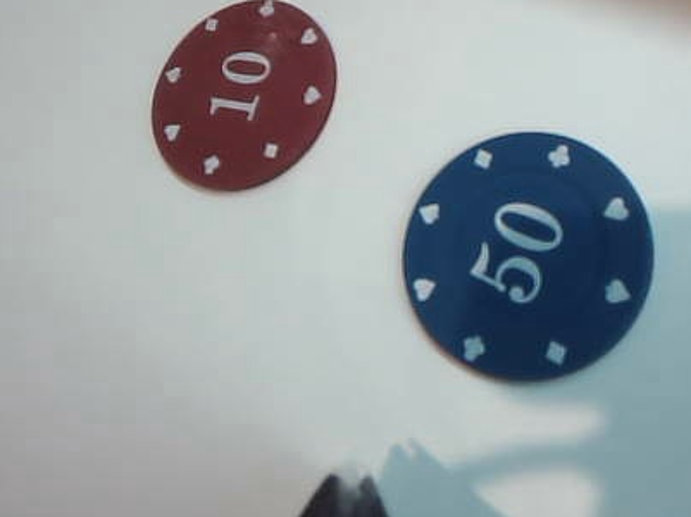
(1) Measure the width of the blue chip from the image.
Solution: Approximately 39 millimetres
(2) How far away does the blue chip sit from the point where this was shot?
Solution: Approximately 120 millimetres
